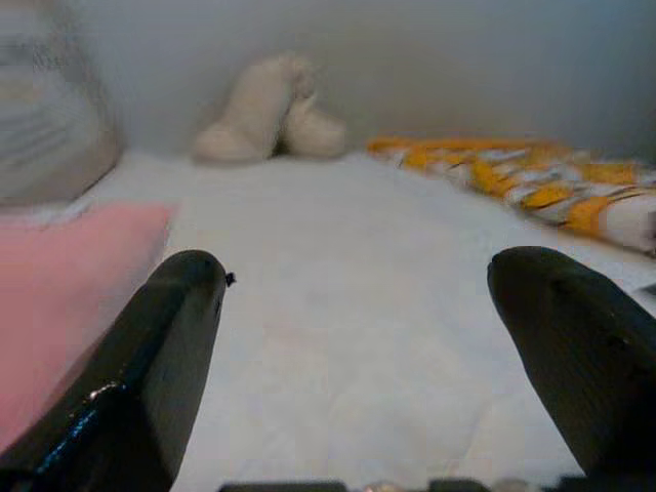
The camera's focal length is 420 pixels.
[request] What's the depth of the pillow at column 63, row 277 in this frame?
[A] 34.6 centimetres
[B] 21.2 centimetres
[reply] [A]
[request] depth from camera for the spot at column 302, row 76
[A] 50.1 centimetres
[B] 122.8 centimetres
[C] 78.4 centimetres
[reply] [B]
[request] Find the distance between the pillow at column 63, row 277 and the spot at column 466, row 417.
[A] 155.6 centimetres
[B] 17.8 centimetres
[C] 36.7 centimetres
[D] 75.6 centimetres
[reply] [C]
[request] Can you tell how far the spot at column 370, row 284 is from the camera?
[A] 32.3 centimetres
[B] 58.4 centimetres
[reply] [B]
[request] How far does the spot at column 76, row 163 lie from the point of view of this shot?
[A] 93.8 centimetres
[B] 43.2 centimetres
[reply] [A]
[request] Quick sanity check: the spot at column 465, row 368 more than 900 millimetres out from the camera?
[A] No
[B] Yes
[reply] [A]
